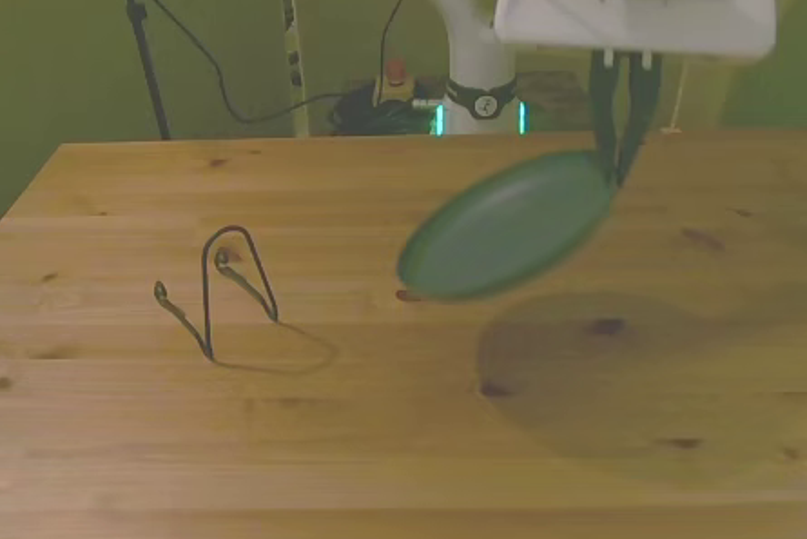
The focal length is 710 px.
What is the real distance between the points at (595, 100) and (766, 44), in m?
0.12
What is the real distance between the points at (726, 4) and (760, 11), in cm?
2.3
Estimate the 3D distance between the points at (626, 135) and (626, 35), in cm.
7.2
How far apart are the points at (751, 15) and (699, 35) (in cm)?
3.7
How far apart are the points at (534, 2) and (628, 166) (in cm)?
13.8
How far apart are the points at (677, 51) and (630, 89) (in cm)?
5.4
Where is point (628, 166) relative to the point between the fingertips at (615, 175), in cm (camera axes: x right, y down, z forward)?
0.5, -0.6, -1.2
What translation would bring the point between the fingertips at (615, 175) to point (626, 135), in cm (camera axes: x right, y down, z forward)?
0.4, -2.9, -1.1
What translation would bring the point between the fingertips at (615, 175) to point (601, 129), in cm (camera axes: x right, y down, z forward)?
-1.3, -3.3, -0.8
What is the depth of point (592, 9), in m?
0.52
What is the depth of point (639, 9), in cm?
51.1
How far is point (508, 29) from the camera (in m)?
0.53
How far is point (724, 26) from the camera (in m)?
0.50
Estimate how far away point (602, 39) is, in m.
0.52
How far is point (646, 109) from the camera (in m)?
0.51
